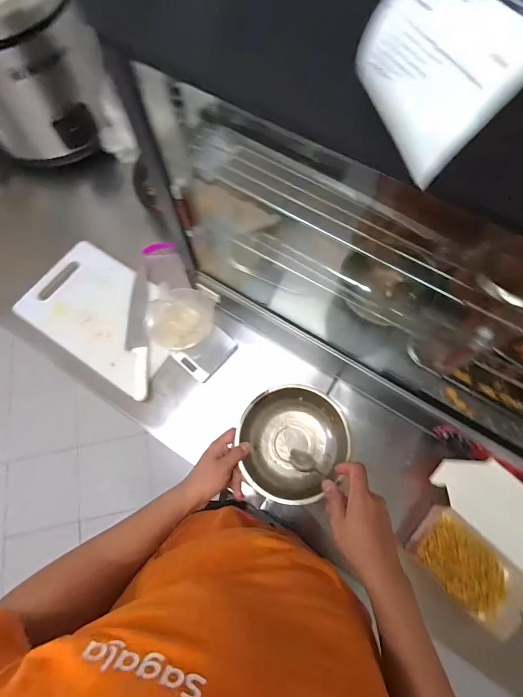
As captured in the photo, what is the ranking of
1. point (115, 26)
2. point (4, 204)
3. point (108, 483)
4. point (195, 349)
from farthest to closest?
point (108, 483) → point (4, 204) → point (195, 349) → point (115, 26)

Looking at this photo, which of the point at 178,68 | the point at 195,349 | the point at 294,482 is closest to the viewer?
the point at 178,68

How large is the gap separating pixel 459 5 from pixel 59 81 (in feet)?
3.28

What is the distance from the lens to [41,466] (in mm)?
1477

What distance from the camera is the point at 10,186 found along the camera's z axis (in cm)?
103.2

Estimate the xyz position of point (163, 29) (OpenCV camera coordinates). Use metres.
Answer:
(-0.099, -0.321, 0.336)

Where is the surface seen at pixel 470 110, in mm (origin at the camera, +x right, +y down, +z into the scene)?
(111, -126, 176)

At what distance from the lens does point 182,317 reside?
767 millimetres

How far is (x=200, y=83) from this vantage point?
0.38m

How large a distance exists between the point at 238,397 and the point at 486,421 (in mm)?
509

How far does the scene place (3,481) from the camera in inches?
56.86

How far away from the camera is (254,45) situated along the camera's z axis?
0.36 m

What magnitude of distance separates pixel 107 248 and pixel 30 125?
0.38m

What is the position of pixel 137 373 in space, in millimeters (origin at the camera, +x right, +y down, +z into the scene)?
(-279, 56, 751)

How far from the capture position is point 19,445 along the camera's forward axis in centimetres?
151.0

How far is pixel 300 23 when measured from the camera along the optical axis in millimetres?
342

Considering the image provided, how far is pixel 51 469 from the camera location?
4.804ft

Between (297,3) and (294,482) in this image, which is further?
(294,482)

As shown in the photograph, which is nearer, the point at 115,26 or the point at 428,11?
the point at 428,11

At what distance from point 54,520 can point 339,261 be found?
1520 mm

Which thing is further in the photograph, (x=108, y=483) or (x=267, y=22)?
(x=108, y=483)

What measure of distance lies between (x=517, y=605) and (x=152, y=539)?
0.64 meters

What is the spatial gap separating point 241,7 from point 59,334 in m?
0.71
